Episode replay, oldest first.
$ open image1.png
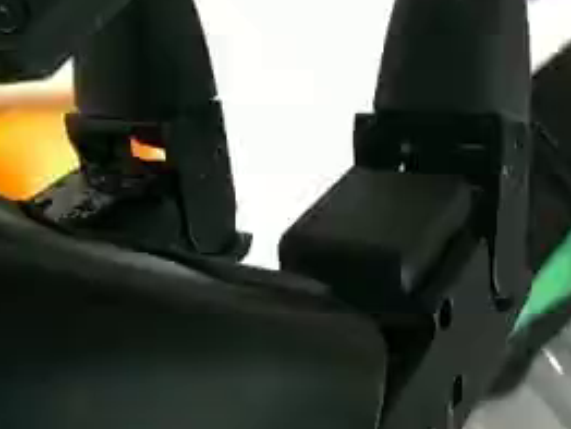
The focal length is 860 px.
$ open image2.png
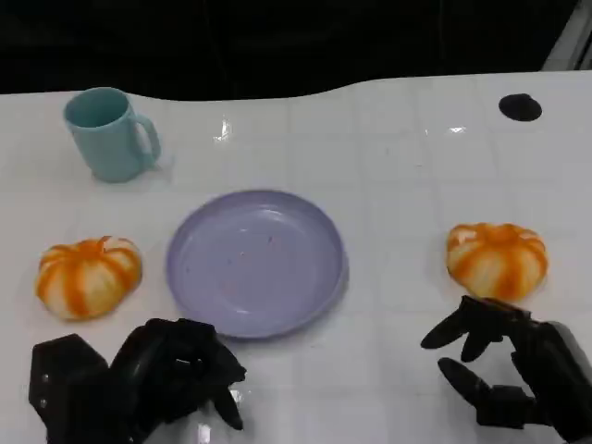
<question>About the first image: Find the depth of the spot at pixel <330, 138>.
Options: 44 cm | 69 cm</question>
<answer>44 cm</answer>
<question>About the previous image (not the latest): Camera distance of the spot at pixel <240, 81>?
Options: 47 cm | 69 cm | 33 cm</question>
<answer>33 cm</answer>
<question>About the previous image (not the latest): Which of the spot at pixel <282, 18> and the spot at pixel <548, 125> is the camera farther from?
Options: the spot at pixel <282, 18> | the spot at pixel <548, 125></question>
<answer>the spot at pixel <548, 125></answer>
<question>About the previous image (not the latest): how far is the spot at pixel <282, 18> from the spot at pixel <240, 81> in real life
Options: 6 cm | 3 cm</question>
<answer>3 cm</answer>
